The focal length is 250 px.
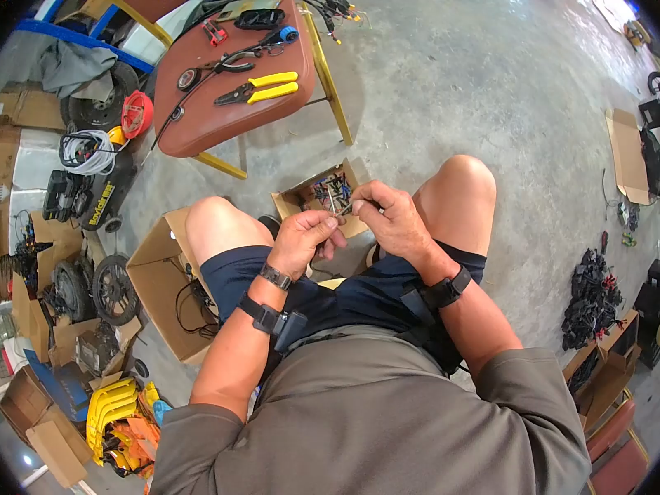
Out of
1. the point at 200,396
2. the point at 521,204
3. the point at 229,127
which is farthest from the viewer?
the point at 521,204

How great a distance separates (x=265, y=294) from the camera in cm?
34.8

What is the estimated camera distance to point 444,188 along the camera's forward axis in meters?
0.369

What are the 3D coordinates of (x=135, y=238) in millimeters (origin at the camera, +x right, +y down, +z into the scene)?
(-1001, -49, 1020)

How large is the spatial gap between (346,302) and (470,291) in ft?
0.710

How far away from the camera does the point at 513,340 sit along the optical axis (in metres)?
0.282

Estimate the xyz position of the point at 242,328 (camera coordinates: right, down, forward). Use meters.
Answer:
(-0.122, 0.112, 0.326)

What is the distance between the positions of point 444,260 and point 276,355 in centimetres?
29.0

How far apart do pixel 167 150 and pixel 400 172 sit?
0.682 metres

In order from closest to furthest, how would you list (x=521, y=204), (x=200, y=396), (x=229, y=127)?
(x=200, y=396) < (x=229, y=127) < (x=521, y=204)

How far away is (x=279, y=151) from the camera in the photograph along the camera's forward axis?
84.6 cm

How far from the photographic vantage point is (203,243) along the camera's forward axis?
41.9cm

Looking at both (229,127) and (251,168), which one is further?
(251,168)

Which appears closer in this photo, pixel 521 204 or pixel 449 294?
pixel 449 294

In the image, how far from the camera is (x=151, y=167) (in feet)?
3.178

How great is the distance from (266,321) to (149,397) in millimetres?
1670

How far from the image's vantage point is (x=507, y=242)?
29.08 inches

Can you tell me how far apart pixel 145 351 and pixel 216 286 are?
131.0 cm

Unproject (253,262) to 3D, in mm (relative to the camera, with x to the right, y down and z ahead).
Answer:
(-141, 28, 453)

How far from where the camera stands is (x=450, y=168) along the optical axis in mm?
363

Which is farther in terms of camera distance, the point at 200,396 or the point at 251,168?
the point at 251,168

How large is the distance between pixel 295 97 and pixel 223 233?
27.0cm

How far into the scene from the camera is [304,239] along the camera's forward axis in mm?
355
